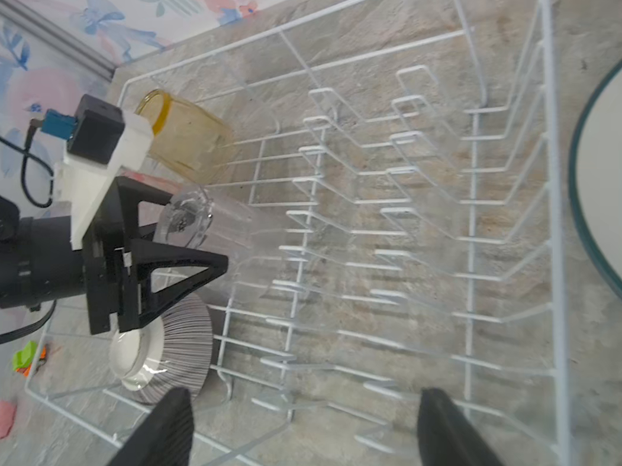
If each half of the frame held a separate inventory, which half's inventory, left or right, would be missing the yellow tumbler?
[a] left
[b] right
Answer: b
Nudging the yellow tumbler sideways with fingers on its left side in the camera's view: away from the gripper or toward the gripper?
[a] toward the gripper
[b] away from the gripper
Answer: a
If the striped ribbed bowl at (178, 345) were pushed directly away from the centre of the photo, which way would it move in the image, left or right?
[a] left
[b] right
Answer: a
